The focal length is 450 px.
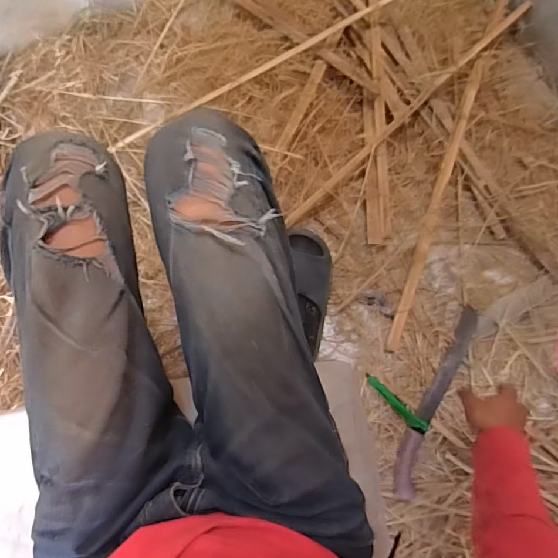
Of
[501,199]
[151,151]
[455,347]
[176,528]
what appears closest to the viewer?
[176,528]

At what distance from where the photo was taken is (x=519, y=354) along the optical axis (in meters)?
0.975

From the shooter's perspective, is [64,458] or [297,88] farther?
[297,88]

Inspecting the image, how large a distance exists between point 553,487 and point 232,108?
991 millimetres

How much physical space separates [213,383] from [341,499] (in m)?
0.173

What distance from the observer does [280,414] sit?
1.415ft

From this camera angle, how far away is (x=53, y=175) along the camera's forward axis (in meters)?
0.414

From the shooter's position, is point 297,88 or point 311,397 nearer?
point 311,397

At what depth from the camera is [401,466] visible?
33.43 inches

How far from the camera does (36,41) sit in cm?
90.9

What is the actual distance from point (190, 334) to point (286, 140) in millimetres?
603

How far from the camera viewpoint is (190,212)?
42.2 centimetres

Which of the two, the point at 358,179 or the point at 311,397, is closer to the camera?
the point at 311,397

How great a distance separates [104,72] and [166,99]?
149 millimetres

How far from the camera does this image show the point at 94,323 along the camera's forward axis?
0.410 metres

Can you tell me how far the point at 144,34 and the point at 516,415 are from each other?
3.318 feet

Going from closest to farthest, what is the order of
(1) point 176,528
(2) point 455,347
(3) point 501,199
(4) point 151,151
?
1. (1) point 176,528
2. (4) point 151,151
3. (2) point 455,347
4. (3) point 501,199

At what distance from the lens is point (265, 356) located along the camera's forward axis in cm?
42.8

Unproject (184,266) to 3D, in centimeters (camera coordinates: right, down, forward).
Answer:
(-9.6, -0.9, 43.7)

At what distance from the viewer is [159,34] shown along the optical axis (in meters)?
1.009

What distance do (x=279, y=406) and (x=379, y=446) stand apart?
511 millimetres

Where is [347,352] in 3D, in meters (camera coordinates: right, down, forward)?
(0.132, 0.156, 0.912)

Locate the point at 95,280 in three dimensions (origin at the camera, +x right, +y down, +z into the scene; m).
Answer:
(-0.179, 0.003, 0.416)
